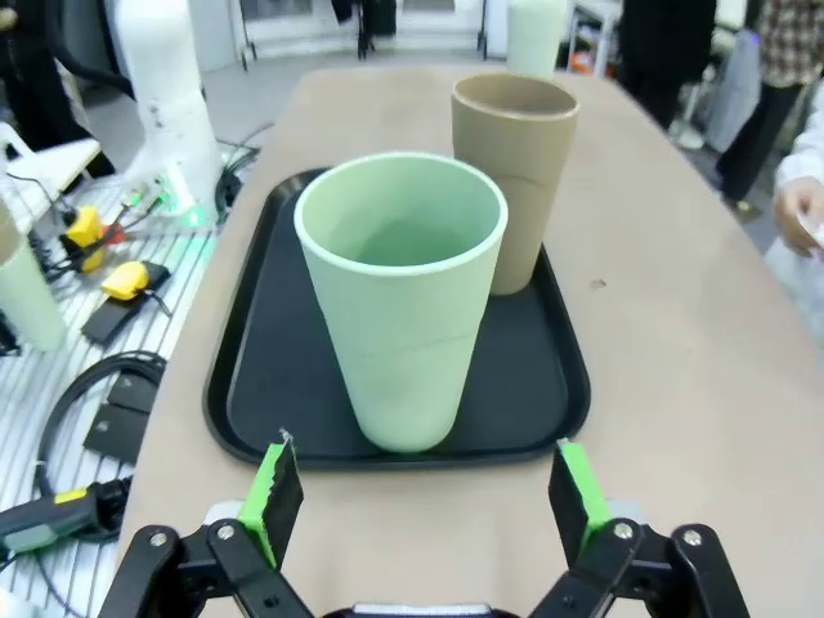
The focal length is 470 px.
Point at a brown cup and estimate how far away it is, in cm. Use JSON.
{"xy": [513, 121], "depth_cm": 25.3}
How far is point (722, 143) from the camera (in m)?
2.407
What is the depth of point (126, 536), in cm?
23.6
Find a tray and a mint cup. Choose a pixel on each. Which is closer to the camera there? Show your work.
Tray: at (276, 379), depth ≈ 32.1 cm
Mint cup: at (399, 228), depth ≈ 23.8 cm
Compare the depths: 23.8 < 32.1
Closer: mint cup
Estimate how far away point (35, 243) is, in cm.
58.3
